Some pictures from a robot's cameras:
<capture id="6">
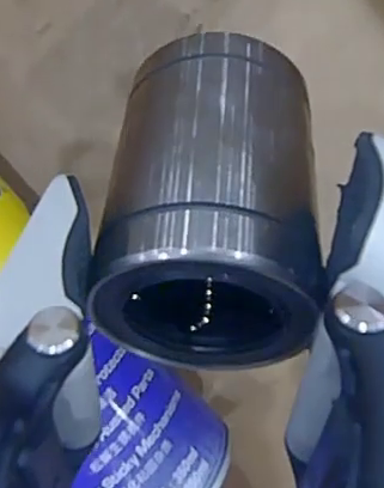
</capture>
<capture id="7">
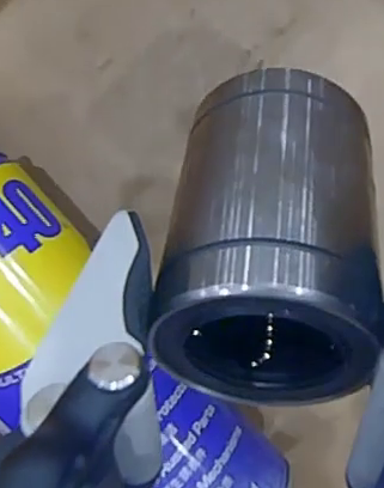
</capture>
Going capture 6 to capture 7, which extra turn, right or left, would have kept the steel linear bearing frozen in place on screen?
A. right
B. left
A

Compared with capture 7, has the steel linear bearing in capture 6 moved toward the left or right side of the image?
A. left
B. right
A

